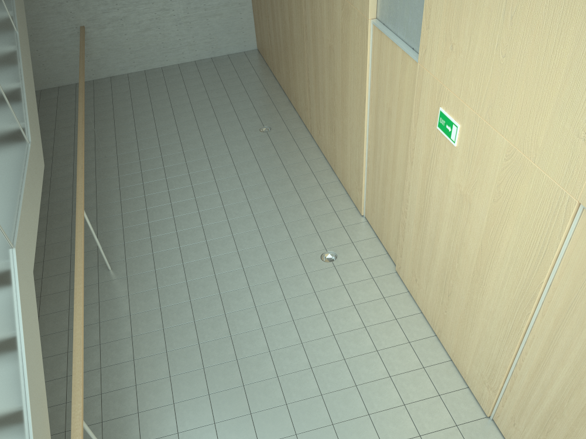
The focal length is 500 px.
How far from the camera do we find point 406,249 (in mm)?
5037

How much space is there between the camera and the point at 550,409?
10.1 ft

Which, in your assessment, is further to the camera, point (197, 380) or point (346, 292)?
point (346, 292)

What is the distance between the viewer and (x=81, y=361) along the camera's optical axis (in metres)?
3.58

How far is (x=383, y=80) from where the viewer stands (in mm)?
5068

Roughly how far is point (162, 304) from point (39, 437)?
102 inches

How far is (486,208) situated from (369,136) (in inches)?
91.1

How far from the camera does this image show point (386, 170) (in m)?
5.33

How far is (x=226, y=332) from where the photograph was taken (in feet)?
16.0

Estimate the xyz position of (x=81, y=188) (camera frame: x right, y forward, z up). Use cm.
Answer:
(-225, 561, 31)

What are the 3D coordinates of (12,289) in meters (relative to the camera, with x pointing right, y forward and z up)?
(-1.79, 3.18, -0.43)

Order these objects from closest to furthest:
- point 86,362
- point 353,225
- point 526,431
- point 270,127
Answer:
point 526,431 → point 86,362 → point 353,225 → point 270,127

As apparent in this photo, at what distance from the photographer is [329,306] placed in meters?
5.06

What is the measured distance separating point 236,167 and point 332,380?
397 cm

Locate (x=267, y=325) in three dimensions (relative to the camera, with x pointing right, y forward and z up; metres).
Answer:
(-0.26, 4.91, -1.03)

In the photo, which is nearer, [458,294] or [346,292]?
[458,294]

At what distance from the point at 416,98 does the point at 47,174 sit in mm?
5682

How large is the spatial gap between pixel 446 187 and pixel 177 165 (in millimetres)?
4604

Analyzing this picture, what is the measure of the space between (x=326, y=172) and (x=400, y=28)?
8.73ft

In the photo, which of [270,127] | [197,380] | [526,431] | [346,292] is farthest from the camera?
[270,127]

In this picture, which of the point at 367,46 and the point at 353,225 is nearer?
the point at 367,46

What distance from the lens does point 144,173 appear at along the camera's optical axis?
7.53m

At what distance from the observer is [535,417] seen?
3241 mm
